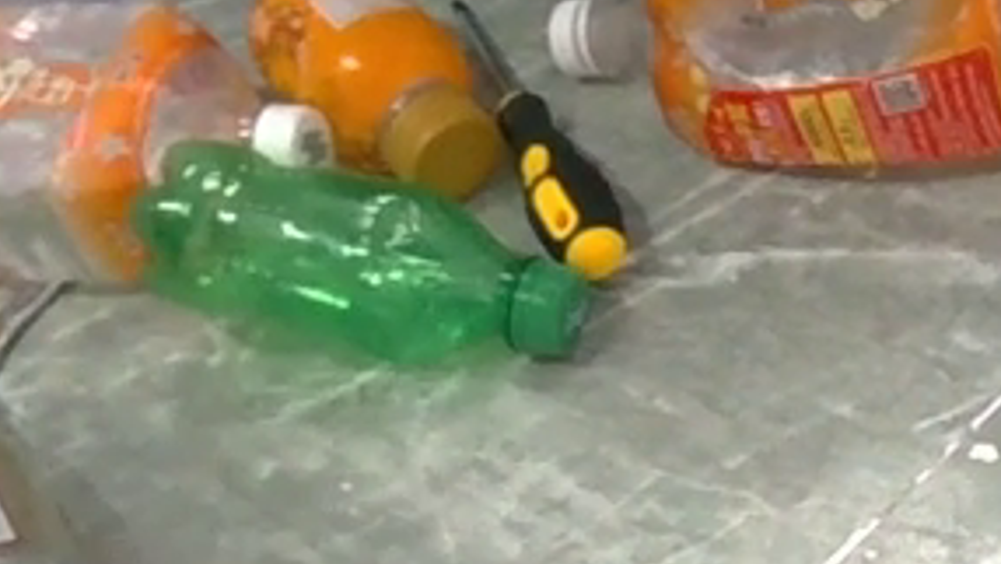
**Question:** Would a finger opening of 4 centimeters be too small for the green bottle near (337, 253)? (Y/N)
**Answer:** Y

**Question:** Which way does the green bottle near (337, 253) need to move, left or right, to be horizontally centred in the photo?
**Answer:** right

